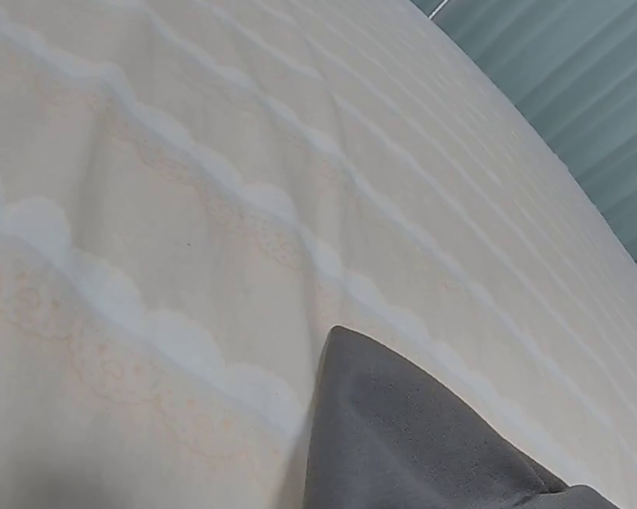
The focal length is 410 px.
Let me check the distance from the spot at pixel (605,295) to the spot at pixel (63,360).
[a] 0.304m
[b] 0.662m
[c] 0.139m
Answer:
[b]
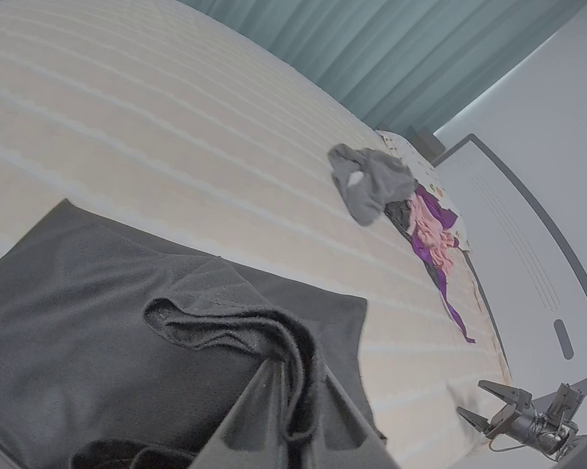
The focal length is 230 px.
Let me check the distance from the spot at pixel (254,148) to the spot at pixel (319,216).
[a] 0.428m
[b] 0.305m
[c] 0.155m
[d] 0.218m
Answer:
[c]
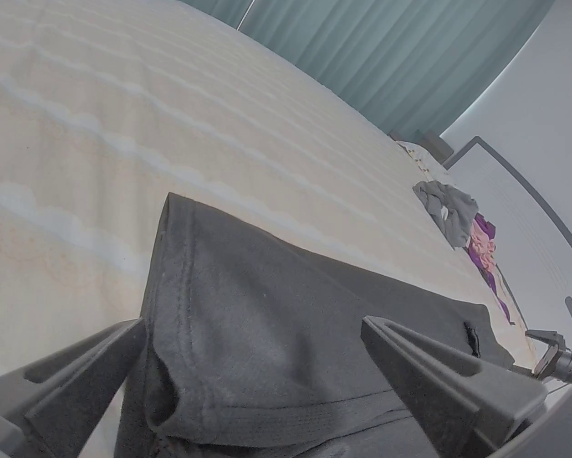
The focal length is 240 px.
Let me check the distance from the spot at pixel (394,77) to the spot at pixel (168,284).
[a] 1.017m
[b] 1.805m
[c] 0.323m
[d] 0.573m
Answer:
[b]
